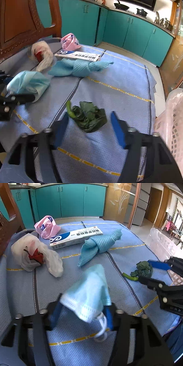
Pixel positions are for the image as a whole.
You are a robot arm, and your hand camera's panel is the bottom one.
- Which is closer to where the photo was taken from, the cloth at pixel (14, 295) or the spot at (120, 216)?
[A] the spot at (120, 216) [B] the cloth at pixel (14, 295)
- B
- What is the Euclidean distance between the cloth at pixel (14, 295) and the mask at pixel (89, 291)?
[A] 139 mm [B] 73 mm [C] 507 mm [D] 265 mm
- A
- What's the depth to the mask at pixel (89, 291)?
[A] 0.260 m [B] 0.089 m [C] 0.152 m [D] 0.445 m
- B
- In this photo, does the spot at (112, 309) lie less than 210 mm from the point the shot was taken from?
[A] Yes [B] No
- A
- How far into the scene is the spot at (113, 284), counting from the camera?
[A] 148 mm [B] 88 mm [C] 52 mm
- A
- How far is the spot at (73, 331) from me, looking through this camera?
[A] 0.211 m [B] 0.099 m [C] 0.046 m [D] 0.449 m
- B
